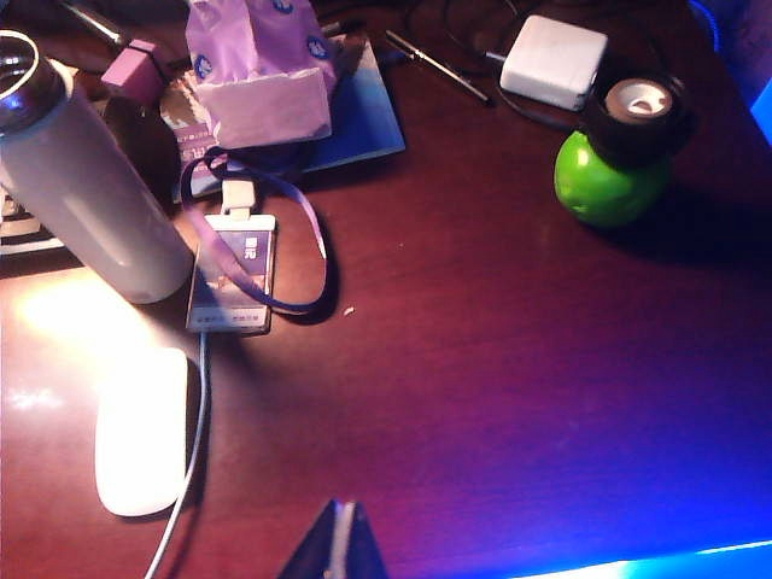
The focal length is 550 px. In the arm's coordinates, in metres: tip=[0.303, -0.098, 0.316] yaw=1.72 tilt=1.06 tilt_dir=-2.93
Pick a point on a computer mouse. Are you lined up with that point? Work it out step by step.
Computer mouse: pixel (140, 431)
Going straight down, the gripper lands: below the image
Error right in the image ≈ -0.187 m
Error up in the image ≈ 0.093 m
Image right, in the arm's axes = (cos(yaw), sin(yaw)) = (cos(1.72), sin(1.72)) = (-0.149, 0.989)
Image up, in the arm's axes = (-sin(yaw), cos(yaw)) = (-0.989, -0.149)
Move = error right × image right + error up × image up = -0.187 × (-0.149, 0.989) + 0.093 × (-0.989, -0.149) = (-0.064, -0.199) m
Goal = tip + move = (0.303, -0.098) + (-0.064, -0.199) = (0.239, -0.297) m
Distance to move = √((-0.064)² + (-0.199)²) = 0.209 m
Lined up (within 0.02 m)? 0.209 ≥ 0.02, so no
